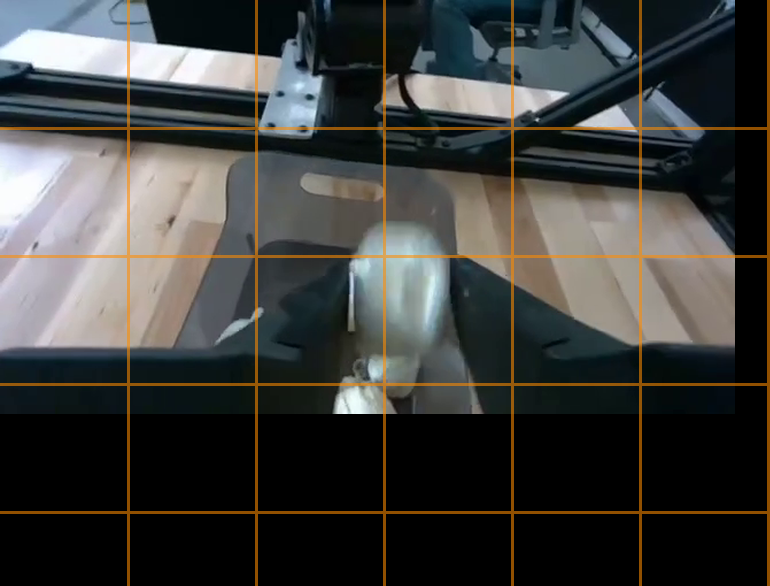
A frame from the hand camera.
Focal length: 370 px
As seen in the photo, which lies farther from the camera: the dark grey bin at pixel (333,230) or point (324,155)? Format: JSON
{"estimate": "point (324,155)"}

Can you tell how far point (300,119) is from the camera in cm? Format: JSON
{"estimate_cm": 37}

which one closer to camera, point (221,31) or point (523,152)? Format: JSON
{"estimate": "point (523,152)"}

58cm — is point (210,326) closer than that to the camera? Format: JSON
{"estimate": true}

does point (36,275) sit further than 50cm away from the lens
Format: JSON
{"estimate": false}

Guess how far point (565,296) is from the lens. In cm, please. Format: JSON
{"estimate_cm": 29}

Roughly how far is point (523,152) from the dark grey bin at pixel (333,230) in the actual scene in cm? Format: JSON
{"estimate_cm": 22}

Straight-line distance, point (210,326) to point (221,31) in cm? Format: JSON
{"estimate_cm": 122}

